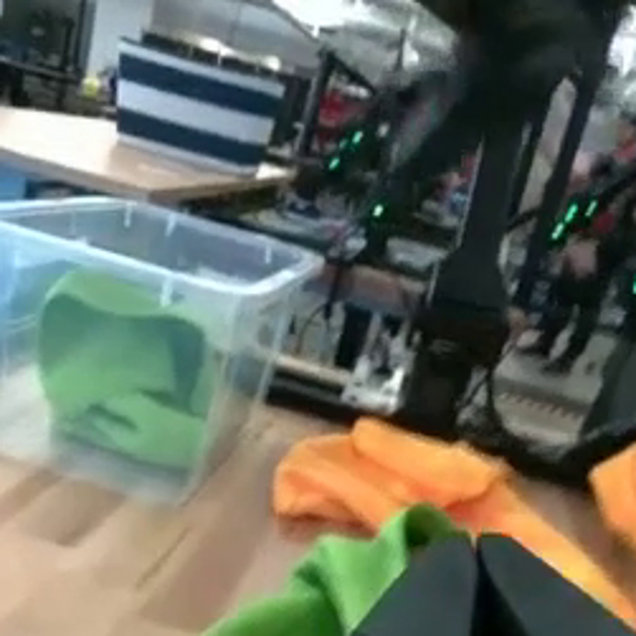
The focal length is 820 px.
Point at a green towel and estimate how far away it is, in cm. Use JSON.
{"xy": [127, 353], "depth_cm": 49.2}
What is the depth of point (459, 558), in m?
0.094
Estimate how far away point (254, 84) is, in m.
2.175
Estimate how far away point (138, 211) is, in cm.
68.2
